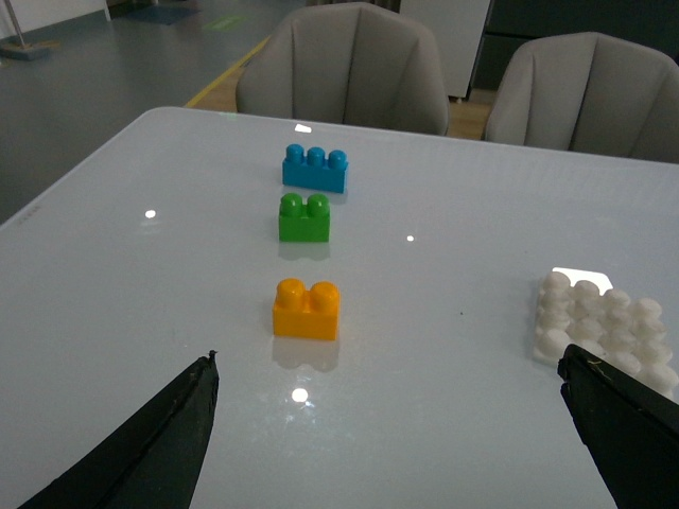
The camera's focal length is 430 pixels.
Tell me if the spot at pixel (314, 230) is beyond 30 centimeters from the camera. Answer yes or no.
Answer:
yes
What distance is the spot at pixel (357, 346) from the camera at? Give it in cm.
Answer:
The camera's distance to the spot at pixel (357, 346) comes out to 42.4 centimeters.
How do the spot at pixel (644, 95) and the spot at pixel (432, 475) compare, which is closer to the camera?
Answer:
When the spot at pixel (644, 95) and the spot at pixel (432, 475) are compared by distance to the camera, the closer is the spot at pixel (432, 475).
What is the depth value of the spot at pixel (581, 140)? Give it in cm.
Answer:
The spot at pixel (581, 140) appears at a camera distance of 101.9 centimeters.
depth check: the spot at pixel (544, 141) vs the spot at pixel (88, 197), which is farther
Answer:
Comparing the spot at pixel (544, 141) with the spot at pixel (88, 197), the object at greater depth is the spot at pixel (544, 141).
